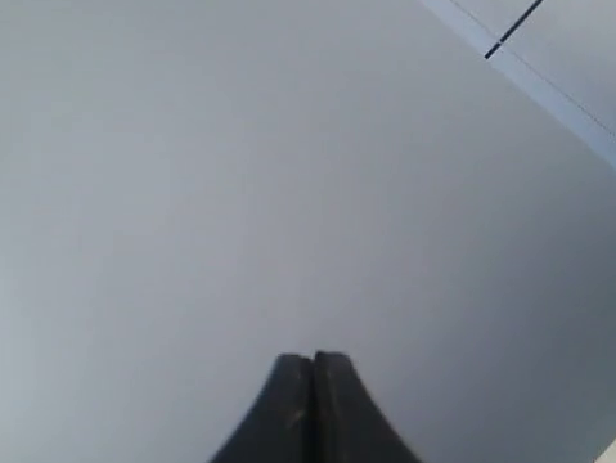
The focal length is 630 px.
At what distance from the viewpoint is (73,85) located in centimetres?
91.4

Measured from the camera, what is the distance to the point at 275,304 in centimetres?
88.4

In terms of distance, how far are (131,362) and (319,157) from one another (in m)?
0.384

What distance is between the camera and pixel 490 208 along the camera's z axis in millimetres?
916

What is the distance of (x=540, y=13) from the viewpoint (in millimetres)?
923

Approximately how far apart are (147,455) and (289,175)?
427 millimetres

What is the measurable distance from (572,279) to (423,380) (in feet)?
0.850

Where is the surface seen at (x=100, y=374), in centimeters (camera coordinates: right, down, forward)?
(-27.8, 19.3, 86.0)

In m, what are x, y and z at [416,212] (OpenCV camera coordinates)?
(0.156, -0.027, 0.910)

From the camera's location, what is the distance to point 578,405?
0.886 metres

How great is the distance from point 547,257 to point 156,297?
0.556 m

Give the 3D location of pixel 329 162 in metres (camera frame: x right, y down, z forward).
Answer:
(0.032, -0.100, 0.914)

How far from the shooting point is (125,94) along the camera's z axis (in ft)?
3.002

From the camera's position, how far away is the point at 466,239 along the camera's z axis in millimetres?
908

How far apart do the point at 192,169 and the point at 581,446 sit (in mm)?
667

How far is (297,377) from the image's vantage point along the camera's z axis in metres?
0.105

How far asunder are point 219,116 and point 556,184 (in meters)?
0.500

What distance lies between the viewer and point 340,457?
8.3 cm
